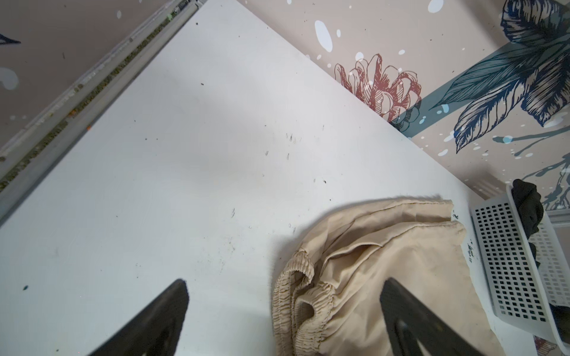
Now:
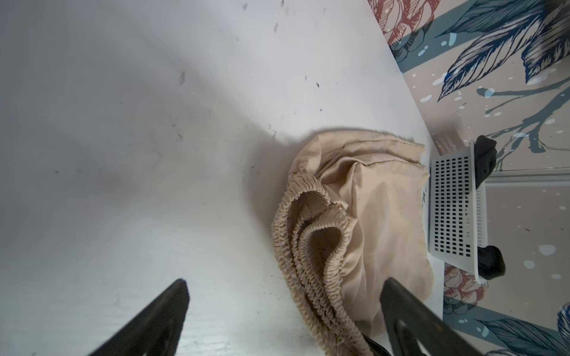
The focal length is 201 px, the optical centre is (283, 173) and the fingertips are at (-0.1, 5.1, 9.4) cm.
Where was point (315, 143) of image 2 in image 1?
[324, 223]
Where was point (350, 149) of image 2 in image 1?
[359, 224]
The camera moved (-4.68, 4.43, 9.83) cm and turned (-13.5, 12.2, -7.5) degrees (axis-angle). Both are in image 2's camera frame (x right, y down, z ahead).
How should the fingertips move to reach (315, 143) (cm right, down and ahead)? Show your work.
Match in image 1: (324, 223)
Lens distortion: small, but non-square pixels can throw off triangulation
Depth by eye ≈ 23.9 cm
Right of the camera ≈ 3.8 cm
Down from the camera ≈ -3.4 cm
From the fingertips = (right, down, depth) - fingertips = (3.8, -3.4, 23.9) - (-0.1, 5.1, 9.4) = (3.9, -8.5, 14.5) cm
Would closing now pinch that exact spot? no
